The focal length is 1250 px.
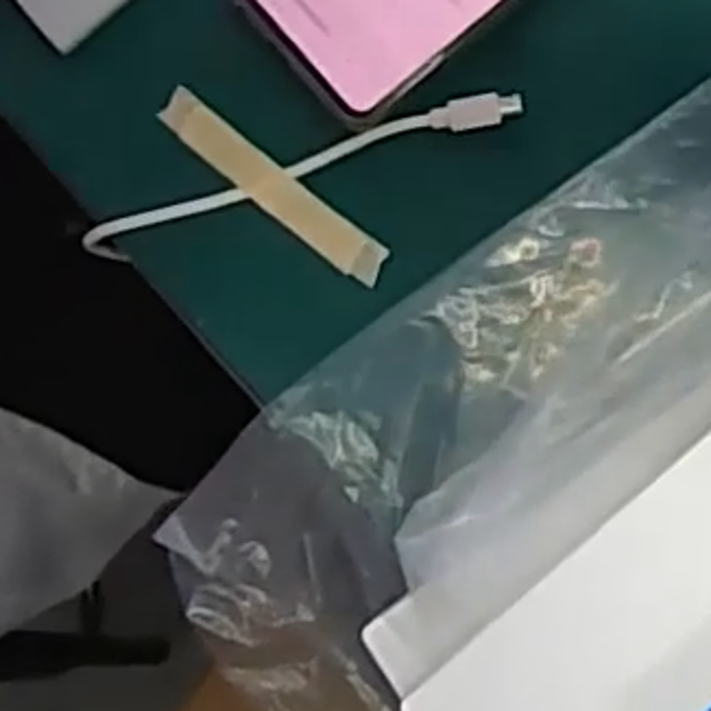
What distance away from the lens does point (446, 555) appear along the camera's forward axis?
33.5 centimetres

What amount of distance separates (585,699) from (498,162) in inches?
6.00

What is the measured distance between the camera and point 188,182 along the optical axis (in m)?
0.390

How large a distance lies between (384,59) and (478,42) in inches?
1.14

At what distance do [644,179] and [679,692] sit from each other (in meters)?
0.142

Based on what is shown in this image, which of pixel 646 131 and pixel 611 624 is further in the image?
pixel 646 131

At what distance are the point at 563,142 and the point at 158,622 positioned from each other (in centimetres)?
89.8

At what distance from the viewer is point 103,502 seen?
0.640m

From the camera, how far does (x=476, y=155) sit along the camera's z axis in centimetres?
37.2

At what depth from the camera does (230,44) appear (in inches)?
15.15

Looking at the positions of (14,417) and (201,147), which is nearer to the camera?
(201,147)

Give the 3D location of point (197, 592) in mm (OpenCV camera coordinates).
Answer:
(-44, 67, 374)

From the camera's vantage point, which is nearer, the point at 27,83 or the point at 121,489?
the point at 27,83

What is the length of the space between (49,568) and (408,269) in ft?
1.093

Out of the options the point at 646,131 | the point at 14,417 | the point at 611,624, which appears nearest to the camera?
the point at 611,624

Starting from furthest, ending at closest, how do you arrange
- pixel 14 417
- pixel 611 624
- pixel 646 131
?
pixel 14 417 → pixel 646 131 → pixel 611 624

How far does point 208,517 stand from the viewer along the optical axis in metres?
0.374

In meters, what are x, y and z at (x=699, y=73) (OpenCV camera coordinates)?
(0.103, -0.085, 0.361)

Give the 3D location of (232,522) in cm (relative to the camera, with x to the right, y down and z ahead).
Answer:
(-3.5, 4.7, 37.6)

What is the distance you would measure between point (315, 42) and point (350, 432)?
4.65 inches

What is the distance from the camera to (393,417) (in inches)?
14.43

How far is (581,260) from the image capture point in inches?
14.18

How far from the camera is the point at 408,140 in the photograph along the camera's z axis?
37.6 cm
